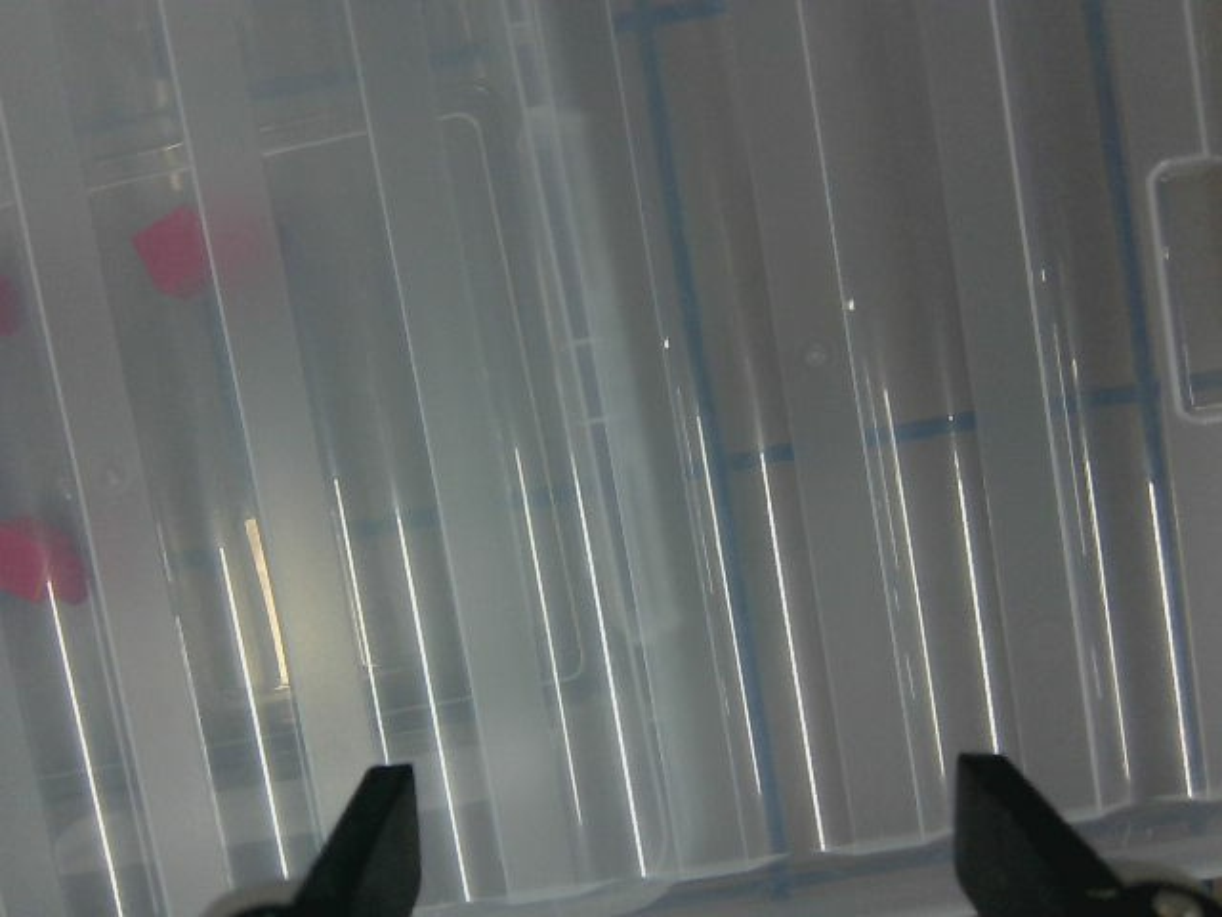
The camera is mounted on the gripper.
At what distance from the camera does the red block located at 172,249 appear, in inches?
18.4 in

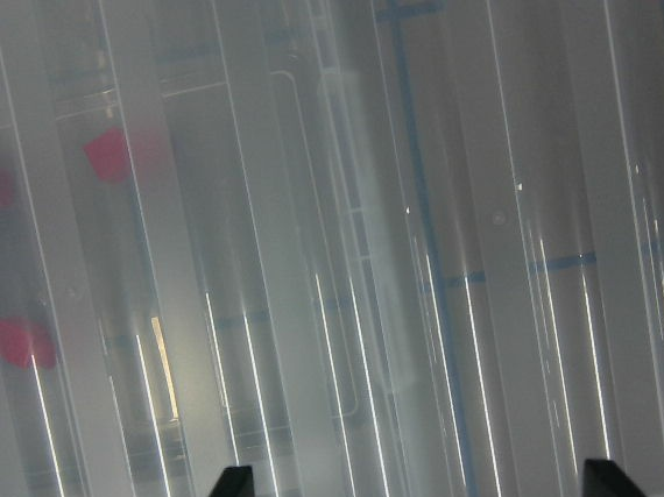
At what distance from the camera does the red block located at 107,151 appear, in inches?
18.5 in

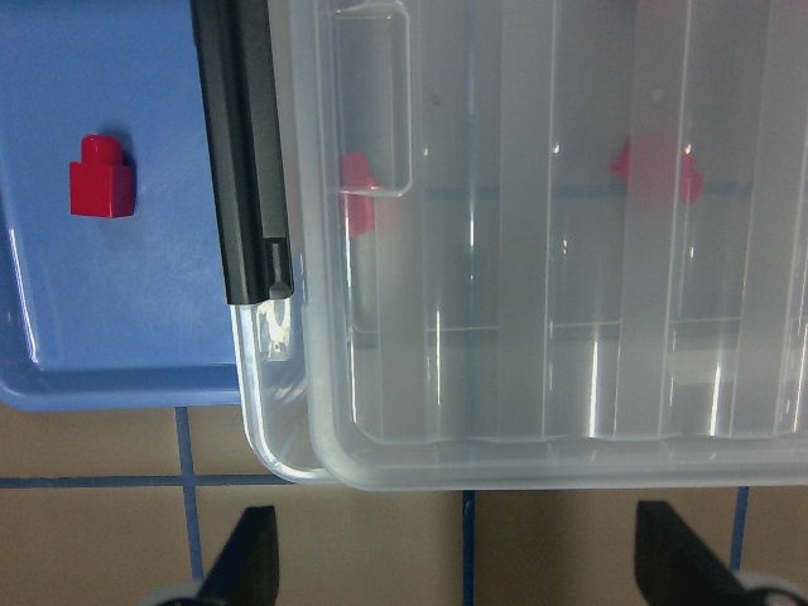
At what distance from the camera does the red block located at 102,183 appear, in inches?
16.5 in

